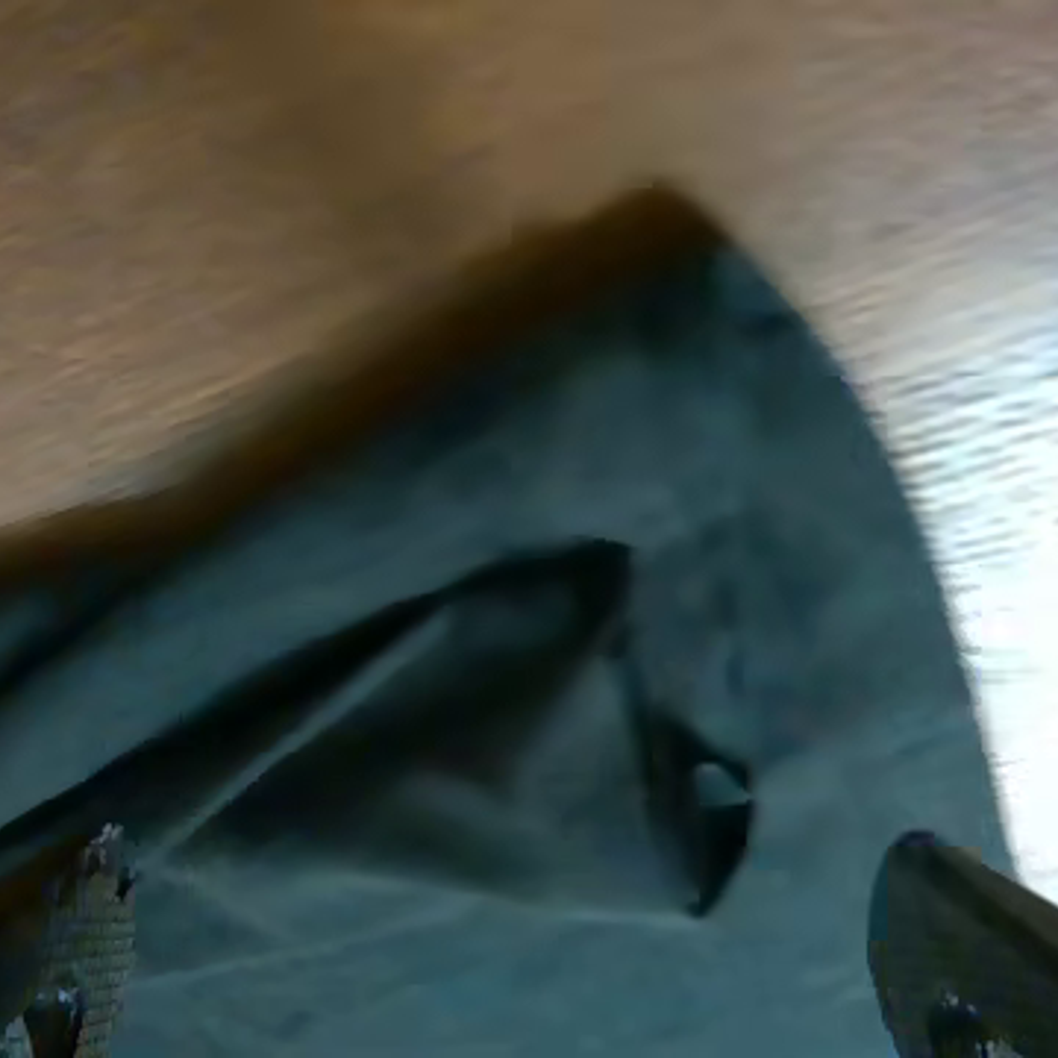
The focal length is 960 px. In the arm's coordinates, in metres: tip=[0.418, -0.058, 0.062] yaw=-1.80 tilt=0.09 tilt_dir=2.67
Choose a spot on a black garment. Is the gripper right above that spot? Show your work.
Black garment: at (548, 662)
Going straight down, the gripper lands at: (514, 531)
Gap right in the picture ≈ 0.006 m
Gap up in the picture ≈ -0.024 m
Picture right, in the arm's axes = (cos(yaw), sin(yaw)) = (cos(-1.80), sin(-1.80)) = (-0.227, -0.974)
Picture up, in the arm's axes = (-sin(yaw), cos(yaw)) = (0.974, -0.227)
Move = gap right × picture right + gap up × picture up = 0.006 × (-0.227, -0.974) + (-0.024) × (0.974, -0.227) = (-0.025, 0.000) m
Target = tip + move = (0.418, -0.058) + (-0.025, 0.000) = (0.393, -0.058) m
Length of the move = √((-0.025)² + 0.000²) = 0.025 m
Lined up (within 0.02 m)? 0.025 ≥ 0.02, so no
